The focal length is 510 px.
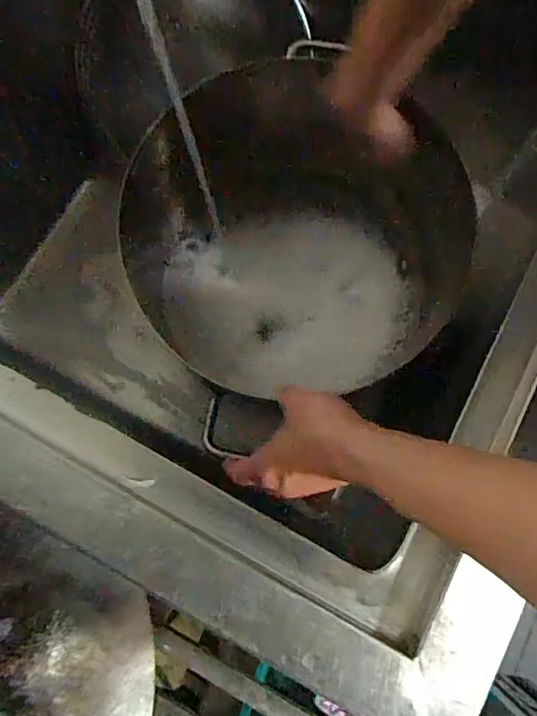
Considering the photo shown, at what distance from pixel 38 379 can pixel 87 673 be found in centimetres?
34.1

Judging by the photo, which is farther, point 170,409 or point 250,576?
point 170,409

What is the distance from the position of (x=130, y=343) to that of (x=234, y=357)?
0.14 metres

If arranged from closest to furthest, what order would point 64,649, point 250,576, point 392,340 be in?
point 250,576, point 64,649, point 392,340

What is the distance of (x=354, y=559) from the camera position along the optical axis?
340 millimetres

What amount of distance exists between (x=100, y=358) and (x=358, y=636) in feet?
1.49

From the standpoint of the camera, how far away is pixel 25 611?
37.2 centimetres

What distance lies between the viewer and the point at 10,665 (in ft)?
1.17

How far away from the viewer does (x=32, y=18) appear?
0.49 m

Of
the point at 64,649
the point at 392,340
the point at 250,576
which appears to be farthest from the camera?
the point at 392,340

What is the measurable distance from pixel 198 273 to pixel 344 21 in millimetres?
337

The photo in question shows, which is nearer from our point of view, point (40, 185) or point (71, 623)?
point (71, 623)

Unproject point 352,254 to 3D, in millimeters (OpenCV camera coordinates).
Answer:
(107, -132, 643)

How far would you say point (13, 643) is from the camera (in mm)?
363

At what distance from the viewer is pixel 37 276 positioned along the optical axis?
2.106 feet

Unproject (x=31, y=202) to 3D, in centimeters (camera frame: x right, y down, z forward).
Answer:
(-29.4, -19.3, 62.6)

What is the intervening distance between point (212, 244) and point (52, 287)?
0.21m

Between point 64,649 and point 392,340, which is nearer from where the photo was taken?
point 64,649

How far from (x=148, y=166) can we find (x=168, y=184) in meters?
0.03

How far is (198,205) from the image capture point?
25.32 inches

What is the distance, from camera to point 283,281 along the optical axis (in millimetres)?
648

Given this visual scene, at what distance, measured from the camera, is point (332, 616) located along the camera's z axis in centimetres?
31.3

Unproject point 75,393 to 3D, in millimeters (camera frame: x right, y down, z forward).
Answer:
(-233, 43, 611)
